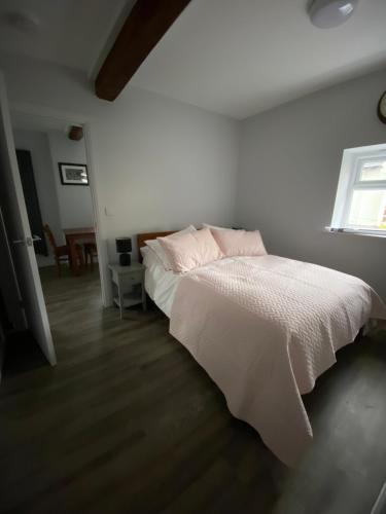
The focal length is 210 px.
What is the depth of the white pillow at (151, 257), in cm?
241.0
